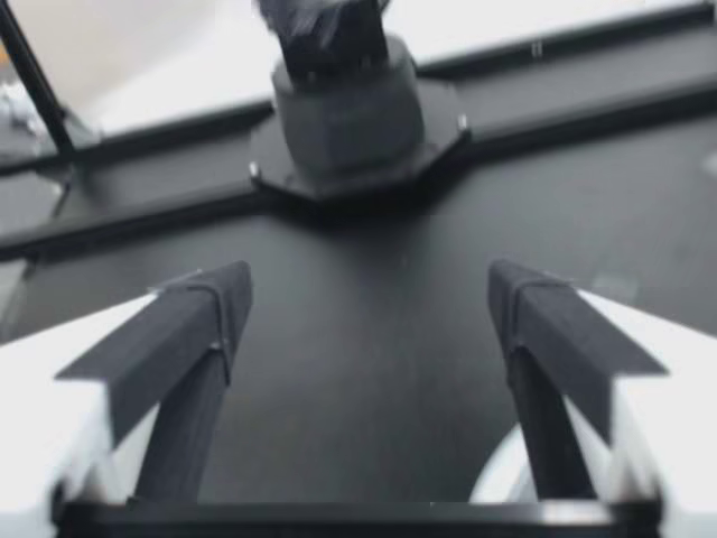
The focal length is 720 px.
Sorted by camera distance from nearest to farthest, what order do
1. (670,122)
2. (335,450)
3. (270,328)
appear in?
(335,450), (270,328), (670,122)

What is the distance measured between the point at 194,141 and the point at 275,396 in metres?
0.435

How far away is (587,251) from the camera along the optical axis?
0.521 meters

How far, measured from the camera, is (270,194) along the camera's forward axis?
66.0 centimetres

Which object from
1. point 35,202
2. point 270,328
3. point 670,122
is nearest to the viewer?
point 270,328

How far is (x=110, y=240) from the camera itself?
2.223 ft

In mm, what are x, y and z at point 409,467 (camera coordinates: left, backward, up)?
(-31, -404, -107)

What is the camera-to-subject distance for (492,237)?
1.833 ft

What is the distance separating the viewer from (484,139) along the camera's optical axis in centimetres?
65.1

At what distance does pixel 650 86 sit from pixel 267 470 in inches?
20.67

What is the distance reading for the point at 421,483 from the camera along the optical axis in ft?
1.294

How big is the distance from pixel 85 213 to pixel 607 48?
1.914 ft

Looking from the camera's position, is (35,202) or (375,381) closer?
(375,381)

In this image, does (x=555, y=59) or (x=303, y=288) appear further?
(x=555, y=59)

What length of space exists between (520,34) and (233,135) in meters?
0.344

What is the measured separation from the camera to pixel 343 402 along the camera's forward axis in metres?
0.454

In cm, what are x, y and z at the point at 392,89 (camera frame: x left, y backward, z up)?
(-3.2, -60.3, 16.1)

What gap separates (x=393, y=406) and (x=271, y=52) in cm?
53.2

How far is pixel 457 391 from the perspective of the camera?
0.441m

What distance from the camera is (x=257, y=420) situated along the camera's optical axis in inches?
18.01

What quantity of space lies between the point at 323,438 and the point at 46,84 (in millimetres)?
555

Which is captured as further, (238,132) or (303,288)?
(238,132)

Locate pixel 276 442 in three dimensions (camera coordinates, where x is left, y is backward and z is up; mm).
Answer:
(49, -440, -100)
